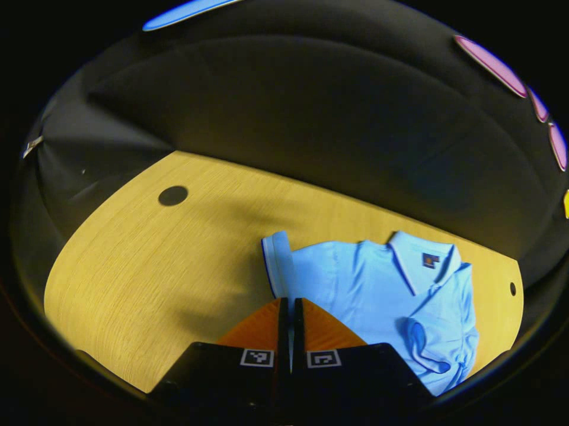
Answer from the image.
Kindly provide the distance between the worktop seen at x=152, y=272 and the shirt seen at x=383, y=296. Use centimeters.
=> Roughly 30.4 cm.
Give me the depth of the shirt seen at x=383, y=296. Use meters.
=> Roughly 0.202 m.
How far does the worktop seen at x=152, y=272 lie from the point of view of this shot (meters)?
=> Roughly 0.190 m.
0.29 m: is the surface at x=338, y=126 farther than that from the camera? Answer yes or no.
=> No.
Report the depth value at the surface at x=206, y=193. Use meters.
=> Roughly 0.292 m.
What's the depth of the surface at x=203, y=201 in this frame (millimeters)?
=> Roughly 280 mm.
